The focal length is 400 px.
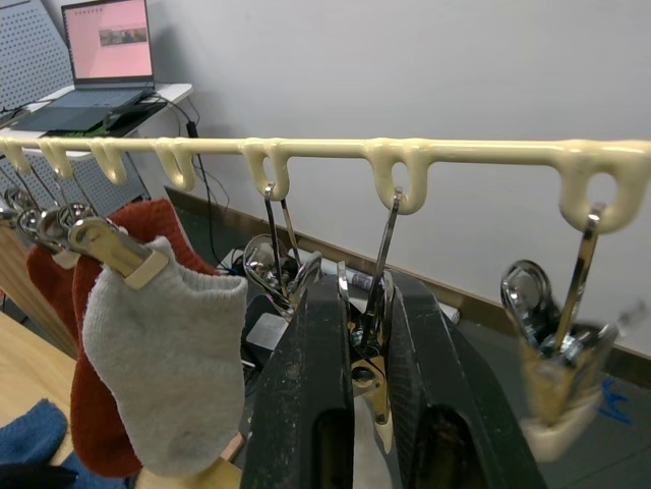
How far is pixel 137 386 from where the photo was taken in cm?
19.7

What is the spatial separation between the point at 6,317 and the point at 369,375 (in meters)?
0.552

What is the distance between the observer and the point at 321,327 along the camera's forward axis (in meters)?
0.073

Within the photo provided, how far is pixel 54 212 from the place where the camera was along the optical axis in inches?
7.27

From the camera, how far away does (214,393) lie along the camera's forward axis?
235 millimetres

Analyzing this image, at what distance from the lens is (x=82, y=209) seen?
177 millimetres

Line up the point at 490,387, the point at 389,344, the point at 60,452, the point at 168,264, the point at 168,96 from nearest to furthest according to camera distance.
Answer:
the point at 490,387 < the point at 389,344 < the point at 168,264 < the point at 60,452 < the point at 168,96

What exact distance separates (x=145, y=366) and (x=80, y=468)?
19.8cm

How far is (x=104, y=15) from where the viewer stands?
109.0 centimetres

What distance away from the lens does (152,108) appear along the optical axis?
0.967m

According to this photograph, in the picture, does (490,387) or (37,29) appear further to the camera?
(37,29)

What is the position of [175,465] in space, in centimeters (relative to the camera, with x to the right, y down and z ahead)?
(-9.2, 13.5, 23.9)

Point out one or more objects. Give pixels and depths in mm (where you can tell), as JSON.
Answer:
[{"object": "clip hanger", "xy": [487, 153]}, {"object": "laptop", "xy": [103, 40], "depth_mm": 1110}]

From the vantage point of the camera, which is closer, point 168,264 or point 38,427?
point 168,264

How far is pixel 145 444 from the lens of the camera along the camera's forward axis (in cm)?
21.8

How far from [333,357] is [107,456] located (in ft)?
0.808

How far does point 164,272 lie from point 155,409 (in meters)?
0.082

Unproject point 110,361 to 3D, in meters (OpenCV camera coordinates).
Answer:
(-0.098, 0.054, 0.179)
